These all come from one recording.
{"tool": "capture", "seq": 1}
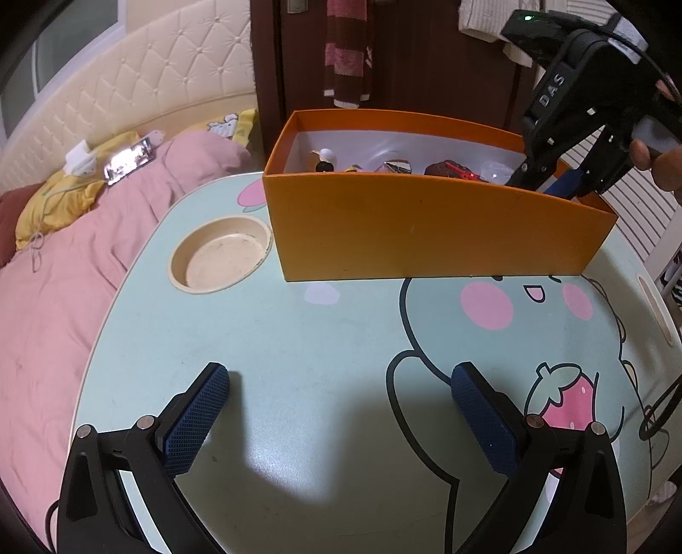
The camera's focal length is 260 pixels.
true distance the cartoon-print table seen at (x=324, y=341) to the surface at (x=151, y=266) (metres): 0.144
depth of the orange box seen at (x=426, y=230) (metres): 0.114
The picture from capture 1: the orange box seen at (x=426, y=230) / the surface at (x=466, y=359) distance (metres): 0.065
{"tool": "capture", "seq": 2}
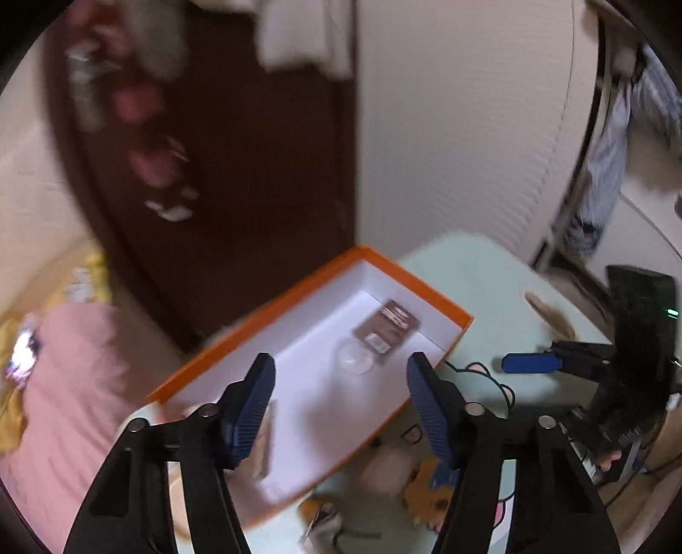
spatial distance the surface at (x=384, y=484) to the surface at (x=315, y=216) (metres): 0.794
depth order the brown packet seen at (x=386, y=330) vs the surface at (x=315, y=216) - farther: surface at (x=315, y=216)
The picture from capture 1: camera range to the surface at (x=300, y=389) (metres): 0.107
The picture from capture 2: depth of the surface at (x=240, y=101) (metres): 0.456
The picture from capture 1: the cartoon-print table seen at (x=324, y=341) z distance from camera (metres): 0.123
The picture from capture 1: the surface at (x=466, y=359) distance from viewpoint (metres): 0.114
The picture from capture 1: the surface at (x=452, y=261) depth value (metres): 0.133
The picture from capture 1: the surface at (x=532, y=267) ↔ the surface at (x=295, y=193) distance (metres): 0.156
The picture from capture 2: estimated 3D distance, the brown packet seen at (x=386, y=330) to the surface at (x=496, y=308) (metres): 0.150
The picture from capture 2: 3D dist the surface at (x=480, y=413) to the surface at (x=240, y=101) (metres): 0.668
